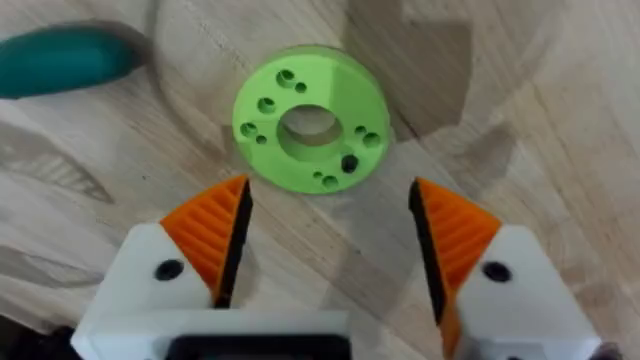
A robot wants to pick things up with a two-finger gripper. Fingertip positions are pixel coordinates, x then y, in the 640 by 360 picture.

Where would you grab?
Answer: [[305, 118], [403, 140]]

